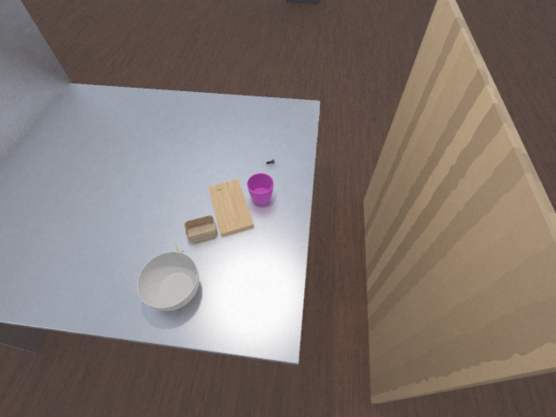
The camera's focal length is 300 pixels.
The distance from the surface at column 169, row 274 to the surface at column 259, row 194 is 36 cm.
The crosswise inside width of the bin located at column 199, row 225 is 5 cm.
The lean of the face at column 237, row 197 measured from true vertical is 90 degrees.
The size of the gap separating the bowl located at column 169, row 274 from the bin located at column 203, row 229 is 7 cm.
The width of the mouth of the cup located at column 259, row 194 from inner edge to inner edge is 8 cm.
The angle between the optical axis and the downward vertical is 35 degrees.
